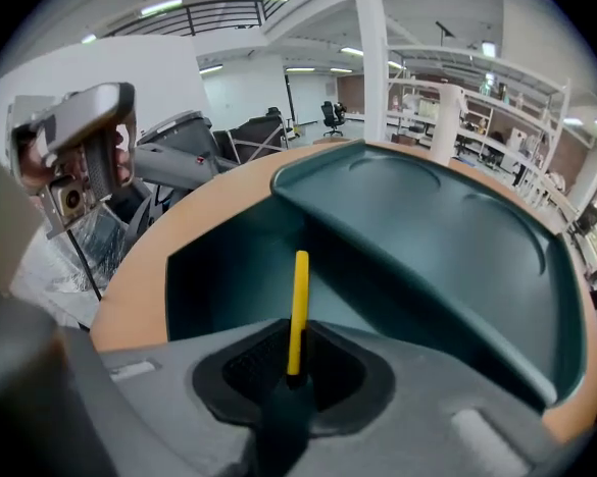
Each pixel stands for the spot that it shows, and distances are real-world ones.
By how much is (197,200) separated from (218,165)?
33.1cm

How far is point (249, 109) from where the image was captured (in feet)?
10.988

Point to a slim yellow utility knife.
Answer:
(298,307)

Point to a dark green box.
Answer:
(226, 276)

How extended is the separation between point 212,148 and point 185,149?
23.4 cm

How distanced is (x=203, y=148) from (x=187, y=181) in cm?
79.7

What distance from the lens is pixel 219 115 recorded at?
9.994 ft

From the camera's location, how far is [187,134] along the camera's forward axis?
2.573 feet

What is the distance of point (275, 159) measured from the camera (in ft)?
1.357

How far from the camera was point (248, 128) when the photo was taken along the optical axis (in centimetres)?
101.7

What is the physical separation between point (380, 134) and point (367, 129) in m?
0.178

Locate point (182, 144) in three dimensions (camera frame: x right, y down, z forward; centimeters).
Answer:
(-75.8, -62.0, 77.4)

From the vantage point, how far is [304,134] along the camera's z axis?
4341mm

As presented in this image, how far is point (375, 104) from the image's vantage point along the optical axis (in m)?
1.457

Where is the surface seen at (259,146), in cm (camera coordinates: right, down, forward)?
(-31.7, -76.0, 114.0)

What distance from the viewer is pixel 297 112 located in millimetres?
4049
